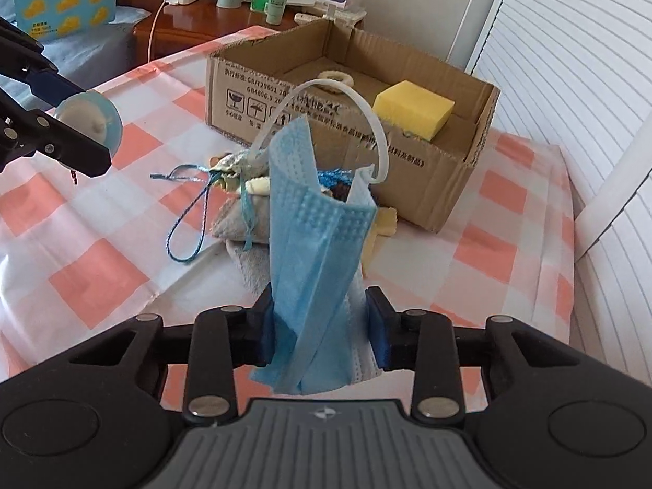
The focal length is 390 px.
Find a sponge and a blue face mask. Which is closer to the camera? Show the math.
Sponge: at (409, 105), depth: about 39.1 cm
Blue face mask: at (322, 346), depth: about 11.7 cm
Depths: 11.7 < 39.1
Closer to the camera: blue face mask
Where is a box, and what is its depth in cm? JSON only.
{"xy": [249, 75], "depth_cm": 31.7}
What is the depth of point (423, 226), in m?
0.321
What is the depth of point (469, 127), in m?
0.477
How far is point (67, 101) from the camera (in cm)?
16.9
